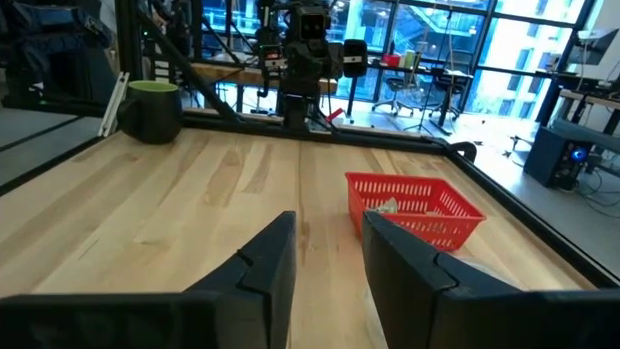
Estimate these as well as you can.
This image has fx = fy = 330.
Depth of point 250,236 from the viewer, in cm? 39 centimeters from the camera.
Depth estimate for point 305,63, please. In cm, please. The camera is 55 centimeters from point 305,63.
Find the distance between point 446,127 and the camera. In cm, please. About 384 centimeters.
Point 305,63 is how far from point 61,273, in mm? I get 434 millimeters.
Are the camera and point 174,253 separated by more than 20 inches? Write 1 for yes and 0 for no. 0
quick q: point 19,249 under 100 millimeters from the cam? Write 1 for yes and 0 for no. 0
